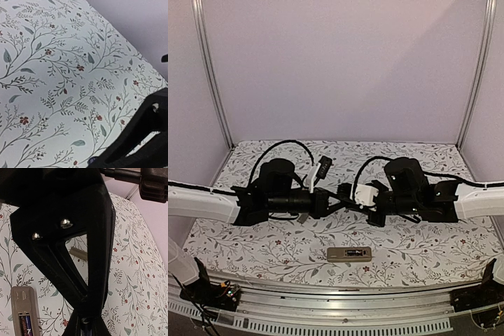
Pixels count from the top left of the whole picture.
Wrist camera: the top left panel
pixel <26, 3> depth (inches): 17.9
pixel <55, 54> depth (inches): 16.1
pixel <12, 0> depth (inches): 17.2
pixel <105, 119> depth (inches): 14.8
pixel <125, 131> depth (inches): 4.9
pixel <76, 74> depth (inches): 16.0
